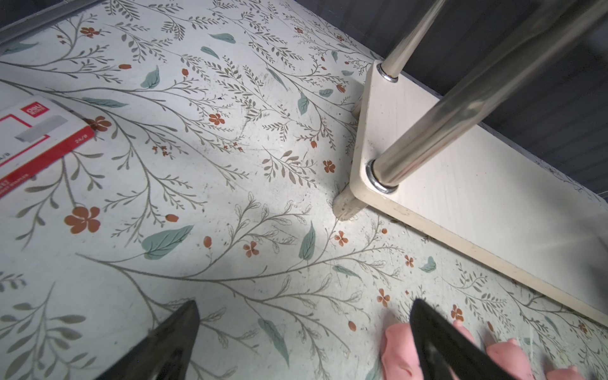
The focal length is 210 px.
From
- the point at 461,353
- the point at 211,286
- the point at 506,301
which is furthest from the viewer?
the point at 506,301

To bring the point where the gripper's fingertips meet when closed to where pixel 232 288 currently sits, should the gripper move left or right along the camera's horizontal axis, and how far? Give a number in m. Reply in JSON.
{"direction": "left", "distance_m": 0.051}

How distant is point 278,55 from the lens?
0.30m

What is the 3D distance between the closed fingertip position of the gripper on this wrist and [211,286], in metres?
0.09

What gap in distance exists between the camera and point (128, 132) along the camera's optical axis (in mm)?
176

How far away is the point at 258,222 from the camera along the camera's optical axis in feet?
0.60

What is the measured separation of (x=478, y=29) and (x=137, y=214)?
1.990 ft

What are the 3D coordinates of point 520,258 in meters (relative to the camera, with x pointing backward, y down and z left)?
(-0.196, 0.059, -0.198)

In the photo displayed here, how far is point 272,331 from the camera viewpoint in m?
0.15

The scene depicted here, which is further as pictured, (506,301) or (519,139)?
(519,139)

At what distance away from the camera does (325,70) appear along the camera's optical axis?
13.21 inches

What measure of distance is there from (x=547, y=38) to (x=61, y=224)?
0.26 m

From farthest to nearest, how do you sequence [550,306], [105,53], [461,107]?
[550,306], [105,53], [461,107]

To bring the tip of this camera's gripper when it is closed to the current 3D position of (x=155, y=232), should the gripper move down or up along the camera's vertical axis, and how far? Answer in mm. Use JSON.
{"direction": "up", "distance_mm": 23}

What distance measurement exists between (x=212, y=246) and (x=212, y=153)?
81mm

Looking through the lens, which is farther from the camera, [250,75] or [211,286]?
[250,75]

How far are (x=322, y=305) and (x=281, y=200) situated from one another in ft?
0.30

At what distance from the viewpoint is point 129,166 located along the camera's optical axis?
165 millimetres

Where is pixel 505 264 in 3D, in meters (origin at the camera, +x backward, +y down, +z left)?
(-0.192, 0.063, -0.181)

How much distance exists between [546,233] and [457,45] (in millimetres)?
383

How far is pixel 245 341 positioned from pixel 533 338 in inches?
13.00

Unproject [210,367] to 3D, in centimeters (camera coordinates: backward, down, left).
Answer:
(-13.1, 10.2, 5.8)

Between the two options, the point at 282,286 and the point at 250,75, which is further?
the point at 250,75

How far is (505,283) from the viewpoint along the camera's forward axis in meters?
0.27

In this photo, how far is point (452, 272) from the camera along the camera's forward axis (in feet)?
0.81

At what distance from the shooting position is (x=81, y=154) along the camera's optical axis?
156 mm

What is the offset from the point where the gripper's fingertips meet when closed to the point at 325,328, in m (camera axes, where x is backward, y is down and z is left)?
(-0.073, 0.050, -0.017)
